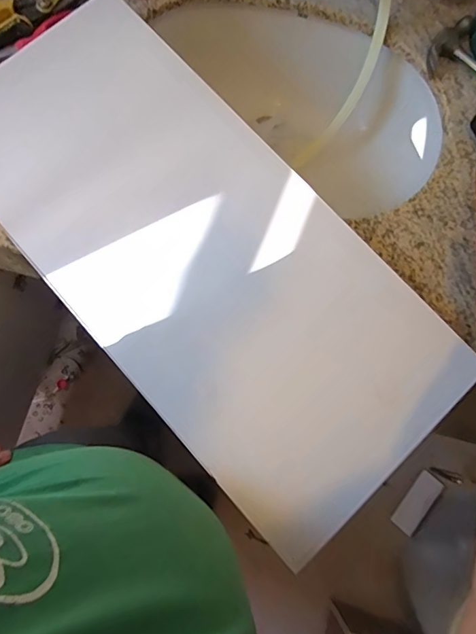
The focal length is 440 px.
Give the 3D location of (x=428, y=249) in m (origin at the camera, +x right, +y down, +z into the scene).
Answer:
(0.240, -0.090, 0.568)

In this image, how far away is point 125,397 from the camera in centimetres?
133.3

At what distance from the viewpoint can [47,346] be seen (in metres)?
1.212

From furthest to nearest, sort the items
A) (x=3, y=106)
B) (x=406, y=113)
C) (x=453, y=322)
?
(x=406, y=113) > (x=453, y=322) > (x=3, y=106)

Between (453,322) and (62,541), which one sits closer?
(62,541)

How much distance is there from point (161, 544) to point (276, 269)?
0.301 m

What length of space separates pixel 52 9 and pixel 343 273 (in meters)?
0.526

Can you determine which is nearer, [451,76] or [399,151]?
[451,76]

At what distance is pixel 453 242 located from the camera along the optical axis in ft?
1.884

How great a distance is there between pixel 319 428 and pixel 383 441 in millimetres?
68

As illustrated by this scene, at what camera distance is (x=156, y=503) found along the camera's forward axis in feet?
1.133

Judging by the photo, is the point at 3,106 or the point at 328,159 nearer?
the point at 3,106

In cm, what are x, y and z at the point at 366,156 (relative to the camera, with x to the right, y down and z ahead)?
(21.5, -27.3, 72.4)

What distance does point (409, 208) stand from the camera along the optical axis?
0.573 m

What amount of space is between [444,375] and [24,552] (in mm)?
437

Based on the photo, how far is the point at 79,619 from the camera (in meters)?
0.225

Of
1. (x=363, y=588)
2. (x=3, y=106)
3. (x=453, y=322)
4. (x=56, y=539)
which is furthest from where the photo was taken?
(x=363, y=588)

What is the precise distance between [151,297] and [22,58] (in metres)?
0.340

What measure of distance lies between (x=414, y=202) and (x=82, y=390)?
1.092 meters

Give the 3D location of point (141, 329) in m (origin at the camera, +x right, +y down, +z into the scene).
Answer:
(-0.108, 0.011, 0.481)

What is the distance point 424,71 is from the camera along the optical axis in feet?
1.990

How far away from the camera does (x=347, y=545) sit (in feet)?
4.696

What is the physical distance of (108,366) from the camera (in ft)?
4.350
